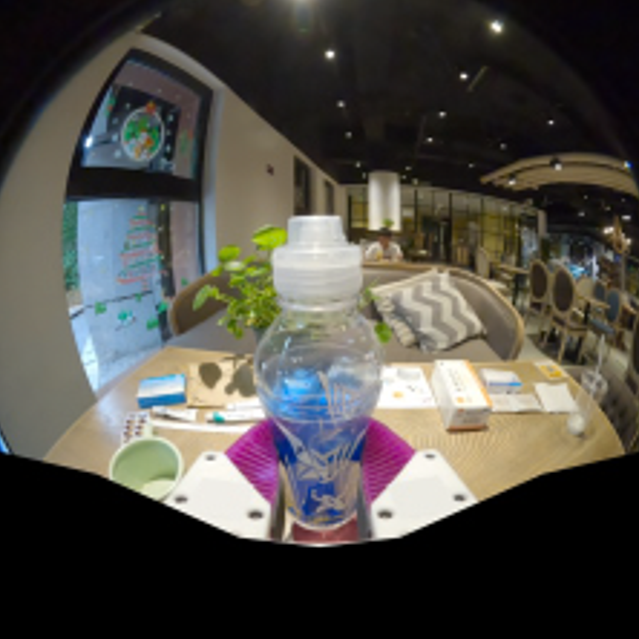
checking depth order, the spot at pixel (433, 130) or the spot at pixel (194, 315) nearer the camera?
The spot at pixel (194, 315).
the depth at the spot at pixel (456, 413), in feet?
Around 1.1 feet.
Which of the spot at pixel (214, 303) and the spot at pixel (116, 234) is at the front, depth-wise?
The spot at pixel (116, 234).
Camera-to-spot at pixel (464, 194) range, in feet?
Around 16.1 feet.
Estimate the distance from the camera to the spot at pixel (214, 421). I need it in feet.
Around 1.2 feet.
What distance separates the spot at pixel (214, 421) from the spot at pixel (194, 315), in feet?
Around 3.6 feet.
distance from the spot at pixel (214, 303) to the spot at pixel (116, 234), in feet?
Around 2.5 feet.
